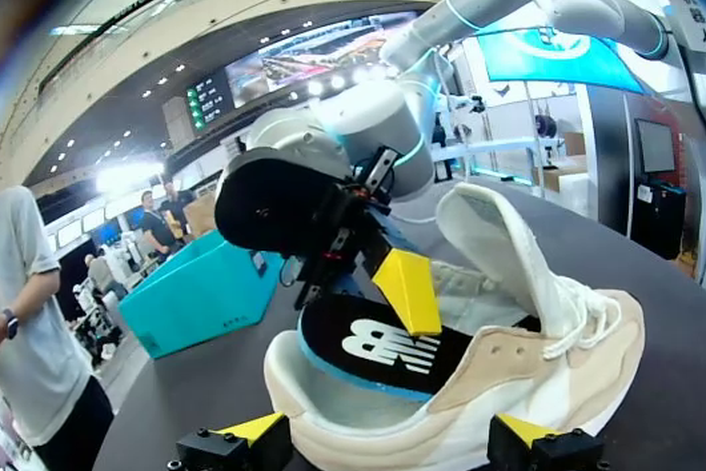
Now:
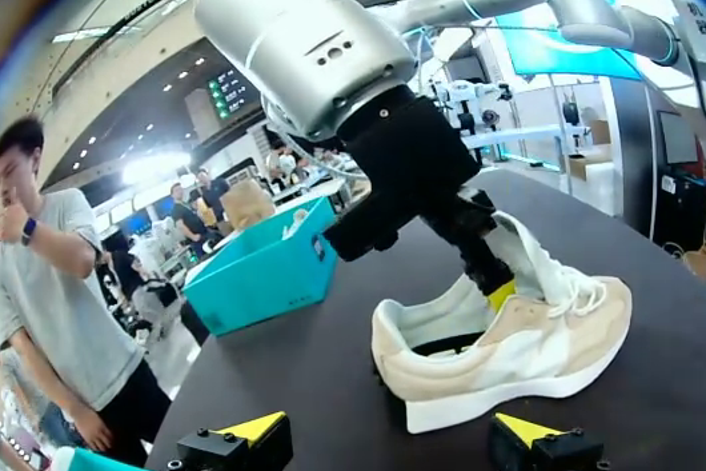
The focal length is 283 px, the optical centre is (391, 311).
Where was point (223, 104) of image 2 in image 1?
[199, 114]
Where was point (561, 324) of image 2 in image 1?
[561, 365]
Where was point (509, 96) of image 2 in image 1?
[482, 109]
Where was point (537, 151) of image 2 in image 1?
[508, 165]
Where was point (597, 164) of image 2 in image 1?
[571, 175]
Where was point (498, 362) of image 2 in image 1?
[462, 431]
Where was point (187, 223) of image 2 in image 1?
[155, 234]
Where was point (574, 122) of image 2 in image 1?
[547, 134]
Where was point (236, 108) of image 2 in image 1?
[211, 119]
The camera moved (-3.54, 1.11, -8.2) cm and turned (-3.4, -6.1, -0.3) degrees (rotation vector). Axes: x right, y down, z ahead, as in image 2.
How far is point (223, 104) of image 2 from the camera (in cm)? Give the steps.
Match in image 1: (199, 114)
Lens distortion: too large to triangulate
Depth by eye ≈ 445.3 cm
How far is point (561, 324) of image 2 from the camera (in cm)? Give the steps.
Match in image 1: (561, 365)
Lens distortion: too large to triangulate
Depth by eye ≈ 20.6 cm
